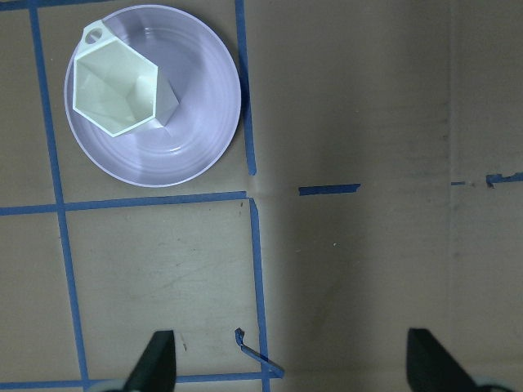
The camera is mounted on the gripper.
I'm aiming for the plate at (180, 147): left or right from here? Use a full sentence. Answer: Relative to my fingers, the plate at (180, 147) is on my left.
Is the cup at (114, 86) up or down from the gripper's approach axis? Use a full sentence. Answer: In gripper coordinates, pointing straight at the cup at (114, 86) requires the gripper to move up.
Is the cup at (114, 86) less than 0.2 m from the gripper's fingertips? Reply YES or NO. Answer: NO
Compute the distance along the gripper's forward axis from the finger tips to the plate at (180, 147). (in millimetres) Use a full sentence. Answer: Moving straight along its axis, the tool tip reaches the level of the plate at (180, 147) after 301 mm.
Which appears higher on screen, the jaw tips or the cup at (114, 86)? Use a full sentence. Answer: The cup at (114, 86) is higher in the picture.
